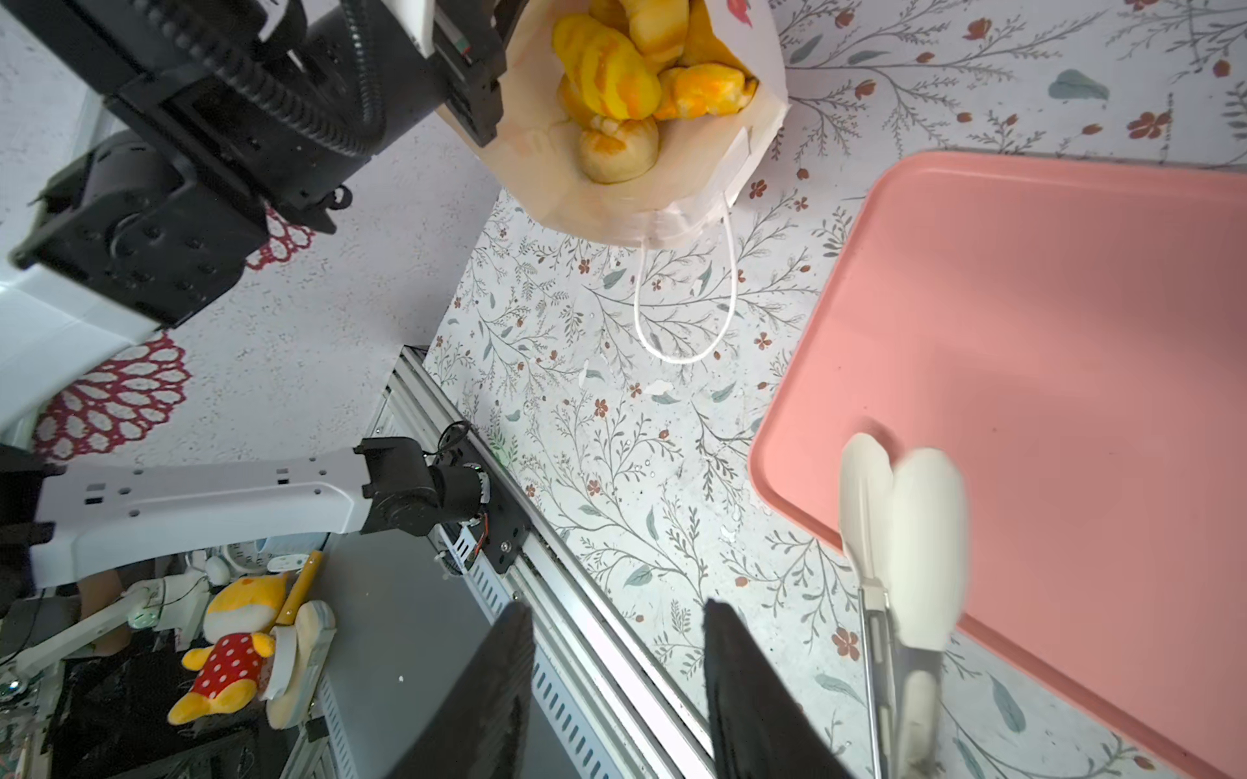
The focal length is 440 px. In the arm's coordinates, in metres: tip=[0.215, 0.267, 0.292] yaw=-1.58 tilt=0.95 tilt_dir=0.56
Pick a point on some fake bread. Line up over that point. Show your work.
Fake bread: pixel (621, 73)
Where the gripper would land: (843, 551)
Error right in the image ~ -0.086 m
Error up in the image ~ 0.327 m
Image right, in the arm's axes = (cos(yaw), sin(yaw)) = (cos(-1.58), sin(-1.58)) = (-0.009, -1.000)
Image up, in the arm's axes = (-sin(yaw), cos(yaw)) = (1.000, -0.009)
Move = error right * image right + error up * image up = -0.086 * (-0.009, -1.000) + 0.327 * (1.000, -0.009) = (0.328, 0.083) m
Goal = tip + move = (0.215, 0.267) + (0.328, 0.083) = (0.543, 0.350) m
Distance to move = sqrt(0.328**2 + 0.083**2) = 0.338 m
Lined up before the move (within 0.02 m)? 0.338 >= 0.02, so no
